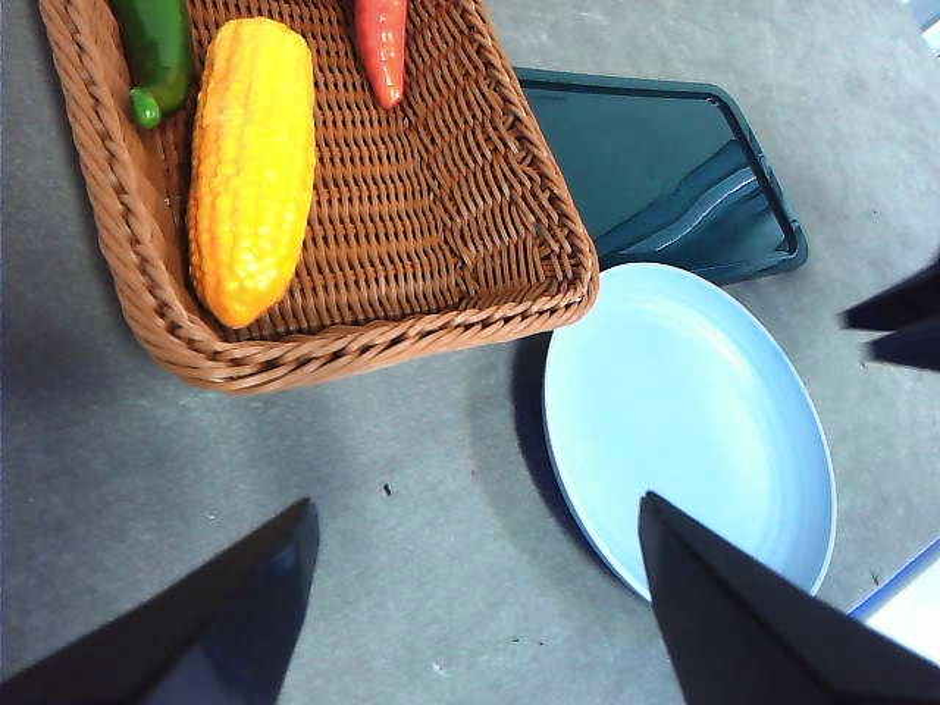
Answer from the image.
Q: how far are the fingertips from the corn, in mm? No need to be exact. 191 mm
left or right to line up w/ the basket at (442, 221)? left
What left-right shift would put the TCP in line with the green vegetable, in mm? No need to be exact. 136 mm left
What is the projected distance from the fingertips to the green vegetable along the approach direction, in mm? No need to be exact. 198 mm
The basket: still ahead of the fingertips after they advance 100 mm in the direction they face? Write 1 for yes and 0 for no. 1
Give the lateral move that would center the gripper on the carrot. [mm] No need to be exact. 53 mm left
